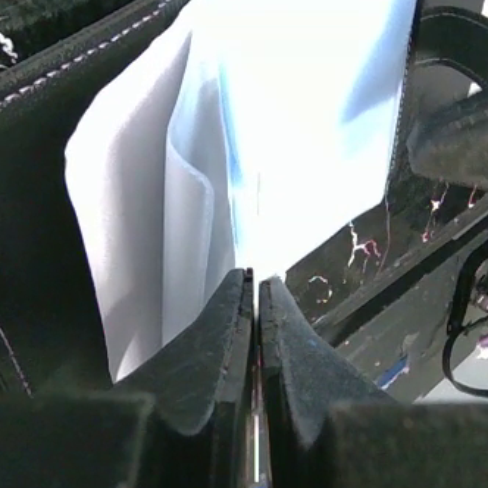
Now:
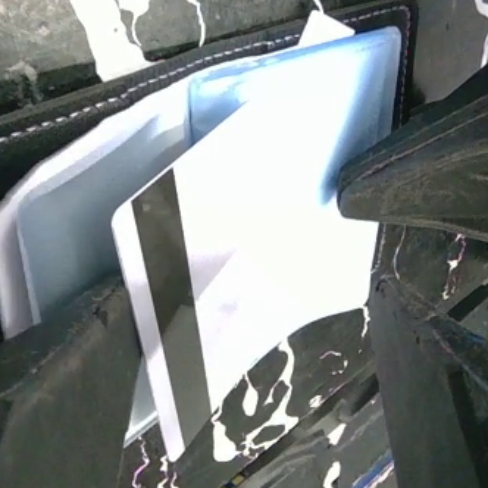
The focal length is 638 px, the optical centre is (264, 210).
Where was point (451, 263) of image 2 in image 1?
[434, 204]
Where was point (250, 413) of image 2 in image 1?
hidden
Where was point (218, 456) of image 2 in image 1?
hidden
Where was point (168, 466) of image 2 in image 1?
hidden
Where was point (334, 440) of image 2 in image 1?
hidden
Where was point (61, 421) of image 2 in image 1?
on the gripper
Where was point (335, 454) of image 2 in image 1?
hidden
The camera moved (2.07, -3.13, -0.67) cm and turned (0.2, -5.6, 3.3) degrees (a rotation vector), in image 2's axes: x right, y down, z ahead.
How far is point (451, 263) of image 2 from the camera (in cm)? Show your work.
Match in image 1: (434, 204)
Lens distortion: small
Without the rotation = (434, 204) rotated by (-0.2, 5.6, -3.3) degrees = (502, 194)
Shift in y = 194 − 263 = -69 px
Pixels from centre = 194 − 210 = -16 px
Depth = (focal length × move down − pixels from centre × move ahead) / shift = (638 × (-3.13) − (-16) × (-0.67)) / (-69) = (-1996.94 − 10.72) / (-69) = -2007.66 / (-69) = 29.1 cm
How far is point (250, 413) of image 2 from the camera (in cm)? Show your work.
Match in image 1: hidden, so can't triangulate
Depth by eye ≈ 23.2 cm
